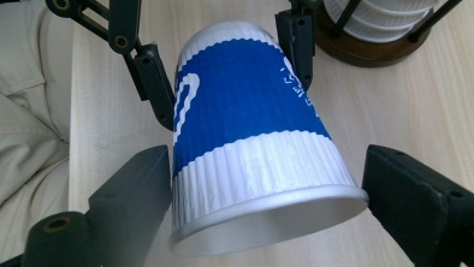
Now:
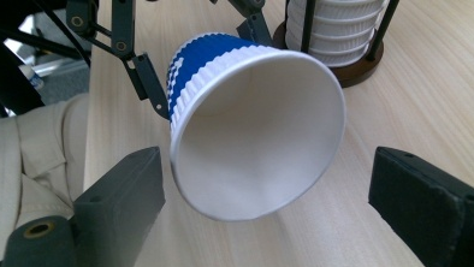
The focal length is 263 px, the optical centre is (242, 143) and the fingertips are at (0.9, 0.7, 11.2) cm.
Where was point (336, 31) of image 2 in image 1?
[391, 5]
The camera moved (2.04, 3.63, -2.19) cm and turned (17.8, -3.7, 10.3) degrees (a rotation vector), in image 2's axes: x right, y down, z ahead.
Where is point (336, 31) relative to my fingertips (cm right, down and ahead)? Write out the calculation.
Same point in image 1: (391, 5)
Lens distortion: small
Without the rotation = (391, 5) rotated by (-17.8, 3.7, -10.3) degrees = (377, 71)
Parallax in x = 377 - 336 = 41 px
Pixels from centre = 377 - 242 = 135 px
Depth = (focal length · move right - pixels from centre · move ahead) / parallax = (263 · 2.04 - 135 · (-2.19)) / 41 = (536.52 - (-295.65)) / 41 = 832.17 / 41 = 20.3 cm
Right of the camera ≈ 7.3 cm
Down from the camera ≈ -8.8 cm
Offset = (right, down, depth) - fingertips = (7.3, -8.8, 20.3) - (0.9, 0.7, 11.2) = (6.4, -9.5, 9.1) cm
Between the fingers? no
